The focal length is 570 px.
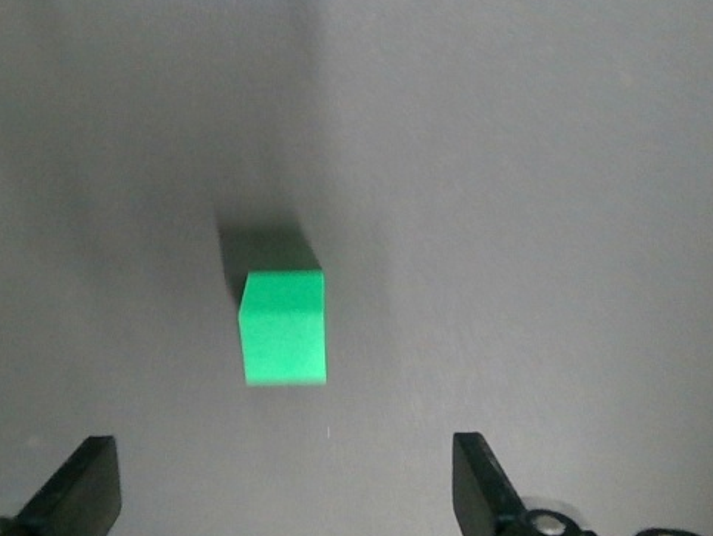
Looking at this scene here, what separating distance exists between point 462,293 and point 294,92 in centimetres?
12.0

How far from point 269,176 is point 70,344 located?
135 mm

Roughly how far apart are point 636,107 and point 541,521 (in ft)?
0.604

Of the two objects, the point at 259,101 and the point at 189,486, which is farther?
the point at 189,486

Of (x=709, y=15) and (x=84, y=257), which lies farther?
(x=84, y=257)

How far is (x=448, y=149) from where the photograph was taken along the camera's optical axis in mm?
238

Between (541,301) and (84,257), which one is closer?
(84,257)

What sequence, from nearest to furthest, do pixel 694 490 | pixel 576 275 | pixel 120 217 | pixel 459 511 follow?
1. pixel 459 511
2. pixel 120 217
3. pixel 576 275
4. pixel 694 490

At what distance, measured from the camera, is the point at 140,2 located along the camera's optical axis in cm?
20.5

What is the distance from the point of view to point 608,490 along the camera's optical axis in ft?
1.111

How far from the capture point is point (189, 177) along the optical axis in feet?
0.782

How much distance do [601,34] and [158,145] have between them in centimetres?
17.9

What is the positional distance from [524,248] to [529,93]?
6.9 cm

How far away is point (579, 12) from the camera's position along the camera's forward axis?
0.704 ft

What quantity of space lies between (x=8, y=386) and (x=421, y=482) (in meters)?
0.229

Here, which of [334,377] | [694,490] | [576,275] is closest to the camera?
[576,275]

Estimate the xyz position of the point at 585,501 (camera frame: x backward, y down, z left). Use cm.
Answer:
(-34.2, 13.6, -13.3)

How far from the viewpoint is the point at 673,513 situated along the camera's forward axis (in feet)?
1.146

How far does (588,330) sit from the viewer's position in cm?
28.4

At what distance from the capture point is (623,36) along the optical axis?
0.719ft

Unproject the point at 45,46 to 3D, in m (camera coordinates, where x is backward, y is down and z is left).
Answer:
(-0.210, -0.085, 0.120)

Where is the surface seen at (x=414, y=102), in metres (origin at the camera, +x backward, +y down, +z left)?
(-0.228, -0.066, -0.023)

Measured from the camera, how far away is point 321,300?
0.244 metres
